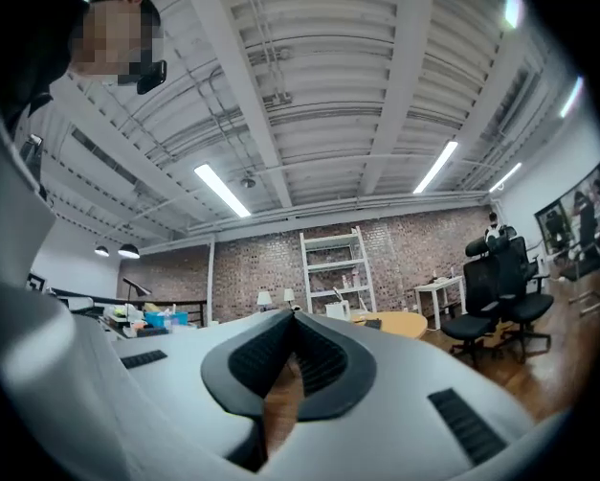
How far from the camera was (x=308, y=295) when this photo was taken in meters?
2.00

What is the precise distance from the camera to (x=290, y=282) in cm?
272.0

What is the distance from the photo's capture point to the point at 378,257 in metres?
2.67

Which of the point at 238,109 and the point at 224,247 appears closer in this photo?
the point at 238,109

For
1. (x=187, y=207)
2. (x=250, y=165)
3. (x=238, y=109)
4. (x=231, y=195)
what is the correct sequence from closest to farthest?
1. (x=238, y=109)
2. (x=231, y=195)
3. (x=250, y=165)
4. (x=187, y=207)

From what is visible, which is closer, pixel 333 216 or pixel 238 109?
pixel 238 109

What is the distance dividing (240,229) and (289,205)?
4.520 ft

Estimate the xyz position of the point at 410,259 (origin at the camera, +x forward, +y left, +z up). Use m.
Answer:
(2.570, -2.269, -0.387)

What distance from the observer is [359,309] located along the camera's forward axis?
2.30 metres

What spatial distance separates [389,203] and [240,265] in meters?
3.43

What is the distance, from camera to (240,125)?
136.3 centimetres

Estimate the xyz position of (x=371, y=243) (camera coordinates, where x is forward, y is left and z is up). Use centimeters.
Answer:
(277.3, -145.9, -6.9)

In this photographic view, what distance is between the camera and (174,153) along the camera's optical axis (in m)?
1.44

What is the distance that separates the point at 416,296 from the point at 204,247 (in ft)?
15.79

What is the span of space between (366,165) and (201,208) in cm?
332.8

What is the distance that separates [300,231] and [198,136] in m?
2.39

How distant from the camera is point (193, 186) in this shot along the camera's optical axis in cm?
212.4

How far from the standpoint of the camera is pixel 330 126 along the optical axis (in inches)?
61.10

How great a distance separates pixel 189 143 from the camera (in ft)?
4.53

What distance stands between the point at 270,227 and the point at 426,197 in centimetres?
357.0

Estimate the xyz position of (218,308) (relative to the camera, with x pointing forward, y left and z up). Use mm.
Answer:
(2672, 1725, -1446)

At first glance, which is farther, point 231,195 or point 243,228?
point 243,228

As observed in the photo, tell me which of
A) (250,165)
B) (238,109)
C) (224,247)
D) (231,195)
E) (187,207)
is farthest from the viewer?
(224,247)
